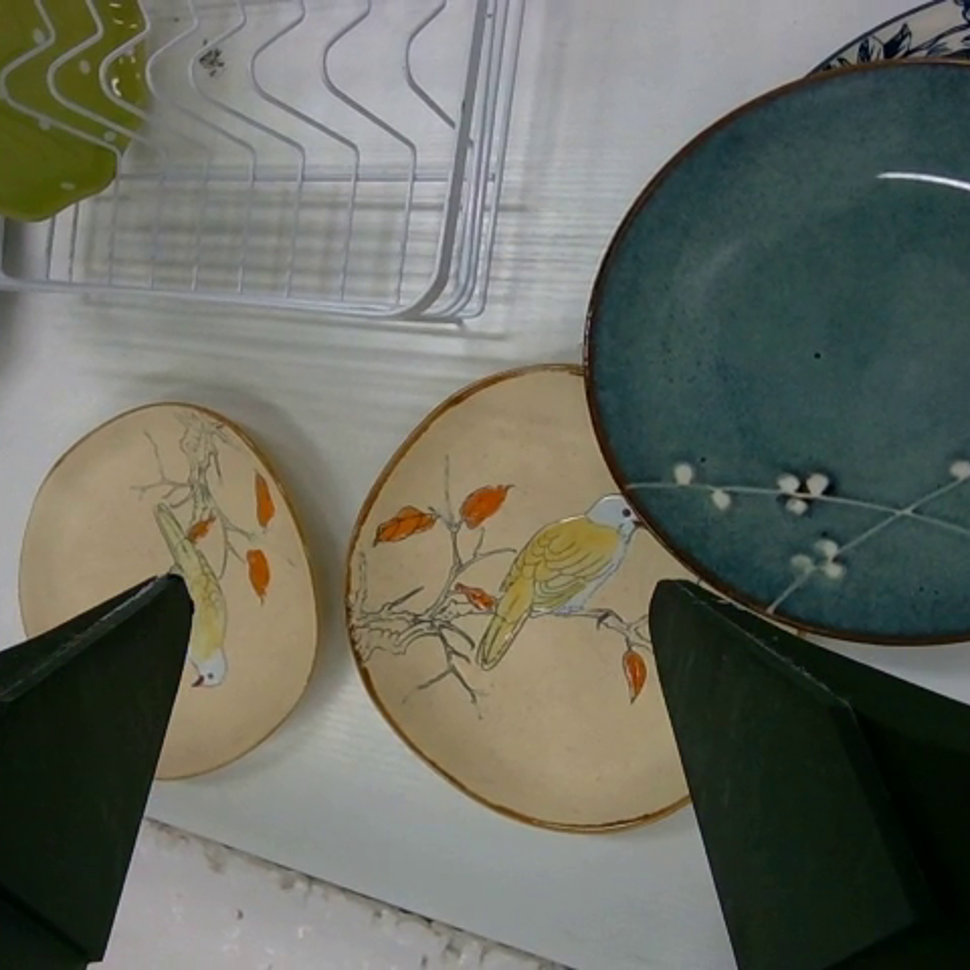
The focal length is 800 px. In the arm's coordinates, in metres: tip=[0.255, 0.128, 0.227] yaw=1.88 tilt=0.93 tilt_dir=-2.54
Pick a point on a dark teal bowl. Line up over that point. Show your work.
Dark teal bowl: pixel (829, 344)
Going straight down, the gripper lands at: (602, 535)
Error right in the image ≈ 0.090 m
Error up in the image ≈ 0.075 m
Image right, in the arm's axes = (cos(yaw), sin(yaw)) = (cos(1.88), sin(1.88)) = (-0.304, 0.953)
Image up, in the arm's axes = (-sin(yaw), cos(yaw)) = (-0.953, -0.304)
Move = error right * image right + error up * image up = 0.090 * (-0.304, 0.953) + 0.075 * (-0.953, -0.304) = (-0.099, 0.063) m
New position = tip + move = (0.255, 0.128) + (-0.099, 0.063) = (0.156, 0.191) m
Distance to move = sqrt((-0.099)^2 + 0.063^2) = 0.117 m
Already lined up (within 0.02 m)? 0.117 >= 0.02, so no
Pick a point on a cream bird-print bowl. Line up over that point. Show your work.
Cream bird-print bowl: pixel (164, 490)
Going straight down, the gripper lands at: (602, 535)
Error right in the image ≈ -0.242 m
Error up in the image ≈ 0.023 m
Image right, in the arm's axes = (cos(yaw), sin(yaw)) = (cos(1.88), sin(1.88)) = (-0.304, 0.953)
Image up, in the arm's axes = (-sin(yaw), cos(yaw)) = (-0.953, -0.304)
Move = error right * image right + error up * image up = -0.242 * (-0.304, 0.953) + 0.023 * (-0.953, -0.304) = (0.052, -0.238) m
New position = tip + move = (0.255, 0.128) + (0.052, -0.238) = (0.307, -0.110) m
Distance to move = sqrt(0.052^2 + (-0.238)^2) = 0.244 m
Already lined up (within 0.02 m)? 0.244 >= 0.02, so no
